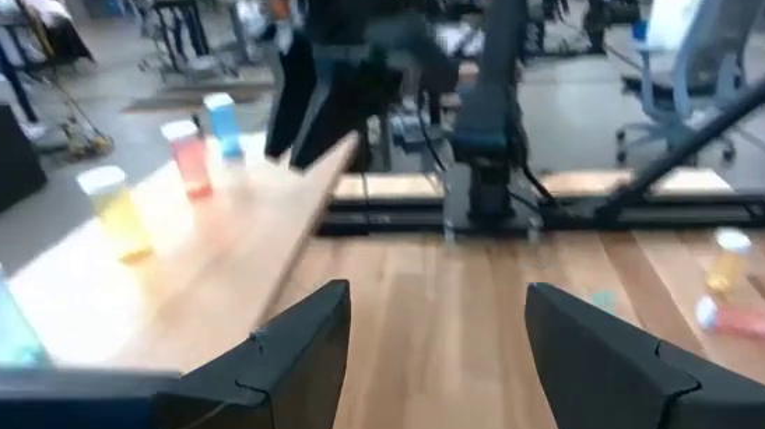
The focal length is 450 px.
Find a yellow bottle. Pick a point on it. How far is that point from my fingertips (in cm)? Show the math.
Where the fingertips would meet: at (447, 303), depth ~ 11.0 cm
Yellow bottle: at (733, 242), depth ~ 43.7 cm
Ahead = object depth - fingertip depth = 43.7 - 11.0 = 32.7 cm
Right of the fingertips ~ 30.9 cm
Down from the fingertips ~ -0.1 cm
Straight-line distance = sqrt(ahead**2 + right**2 + down**2) = sqrt(32.7**2 + 30.9**2 + (-0.1)**2) = 45.0 cm
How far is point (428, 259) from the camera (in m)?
0.55
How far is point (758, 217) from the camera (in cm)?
54.7
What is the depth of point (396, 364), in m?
0.41
